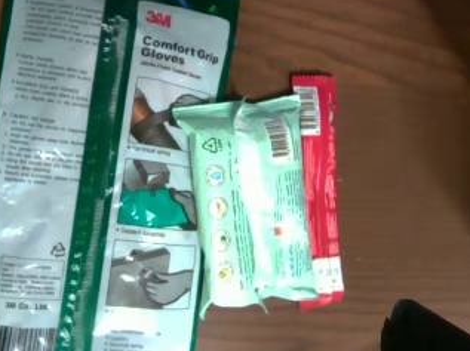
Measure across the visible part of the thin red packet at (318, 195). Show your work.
Actual span ≈ 15.5 cm
Edge pixels: (314, 75), (322, 306)
Span in pixels = √((322 − 314)² + (306 − 75)²) = 231 px
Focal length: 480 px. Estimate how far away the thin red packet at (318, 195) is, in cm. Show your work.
Distance from the camera = focal length × actual span / span in pixels = 480 × 15.5 / 231 = 32.2 cm
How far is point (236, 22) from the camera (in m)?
0.308
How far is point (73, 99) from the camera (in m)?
0.272
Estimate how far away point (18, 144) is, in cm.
26.6
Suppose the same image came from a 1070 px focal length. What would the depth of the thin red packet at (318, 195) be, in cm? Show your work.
Distance from the camera = focal length × actual span / span in pixels = 1070 × 15.5 / 231 = 71.8 cm
